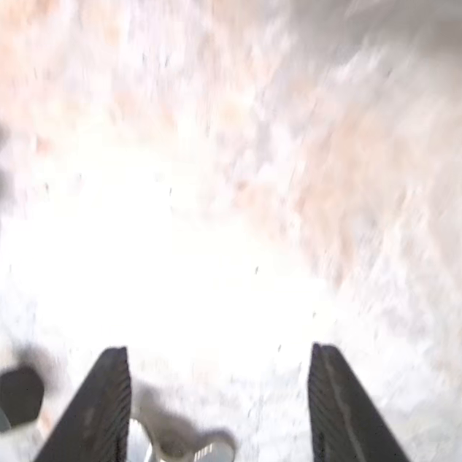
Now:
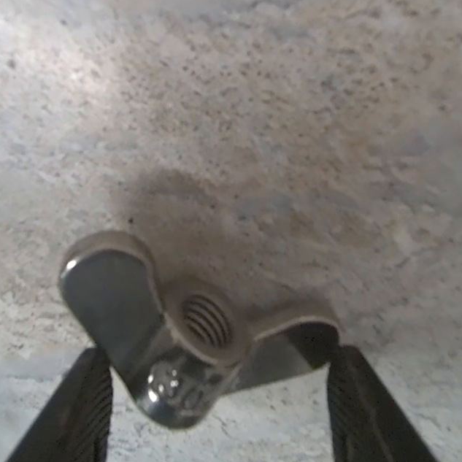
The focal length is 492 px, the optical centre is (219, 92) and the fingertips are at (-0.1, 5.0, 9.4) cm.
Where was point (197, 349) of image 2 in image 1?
out of view
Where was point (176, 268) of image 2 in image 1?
[161, 430]
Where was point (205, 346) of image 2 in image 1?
out of view
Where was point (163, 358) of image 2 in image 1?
out of view
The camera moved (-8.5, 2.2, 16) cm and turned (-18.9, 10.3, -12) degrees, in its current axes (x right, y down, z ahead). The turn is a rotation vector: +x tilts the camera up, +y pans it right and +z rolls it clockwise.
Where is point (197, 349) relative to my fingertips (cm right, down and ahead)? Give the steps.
Same point in image 1: out of view, so can't triangulate
Estimated depth ≈ 8.5 cm
Right of the camera ≈ -0.4 cm
Down from the camera ≈ 4.1 cm
From the fingertips = (right, down, depth) - fingertips = (-0.4, 4.1, 8.5) - (-0.1, 5.0, 9.4) = (-0.3, -0.9, -0.9) cm
Between the fingers? maybe
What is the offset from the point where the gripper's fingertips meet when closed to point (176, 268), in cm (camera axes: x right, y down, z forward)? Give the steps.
Same point in image 1: (161, 430)
Lens distortion: small
With the camera's turn undone = (161, 430) rotated by (18.9, -10.3, 12) degrees = (36, 214)
Disparity in x = 36 - 176 = -140 px
Pixels from centre = 36 - 219 = -183 px
Depth = (focal length × move right - pixels from centre × move ahead) / disparity = (492 × (-8.5) - (-183) × 16) / (-140) = (-4182 - (-2928)) / (-140) = -1254 / (-140) = 9.0 cm
Right of the camera ≈ -0.8 cm
Down from the camera ≈ 3.0 cm
From the fingertips = (right, down, depth) - fingertips = (-0.8, 3.0, 9.0) - (-0.1, 5.0, 9.4) = (-0.7, -2.0, -0.4) cm
Between the fingers? no
